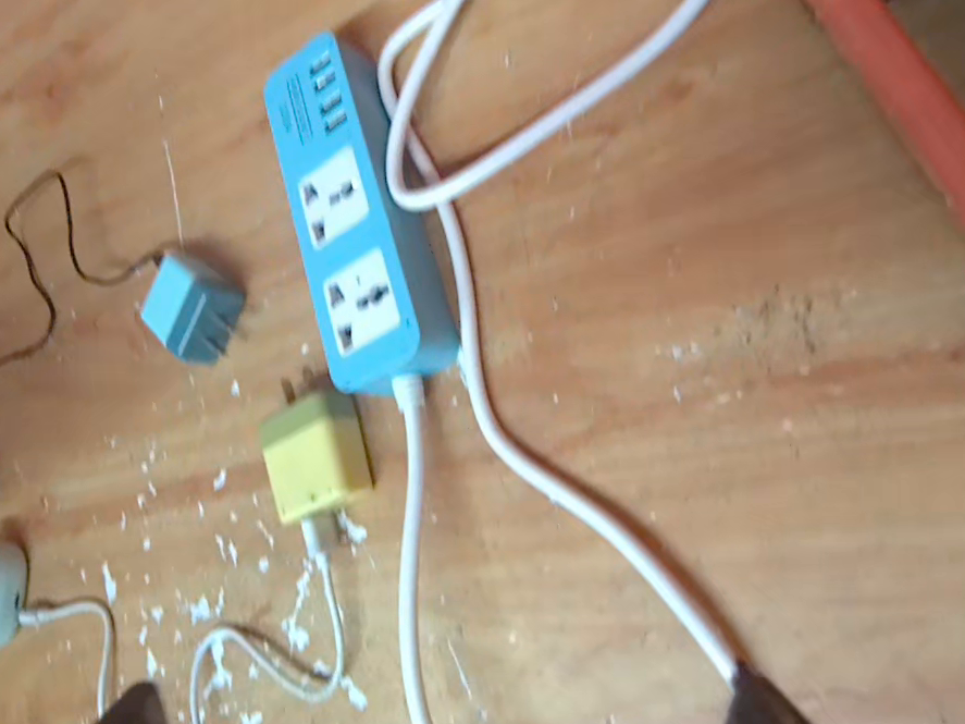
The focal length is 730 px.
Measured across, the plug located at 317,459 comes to 2.0 inches.
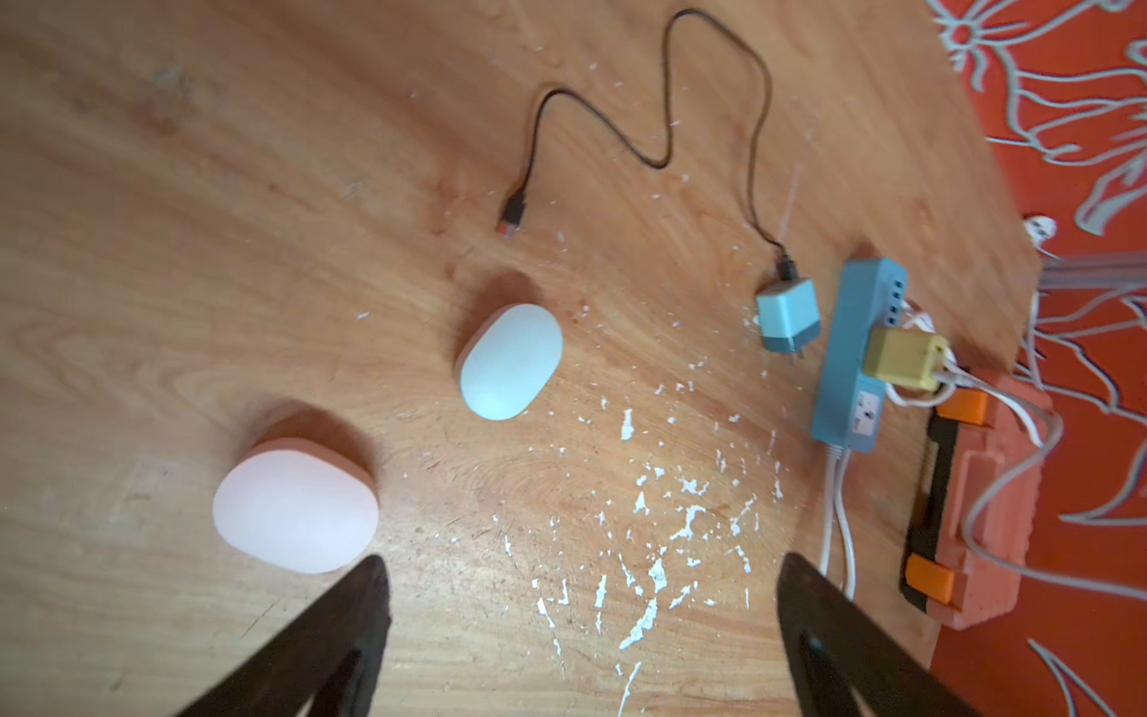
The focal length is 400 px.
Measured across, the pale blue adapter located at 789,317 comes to 1.8 inches.
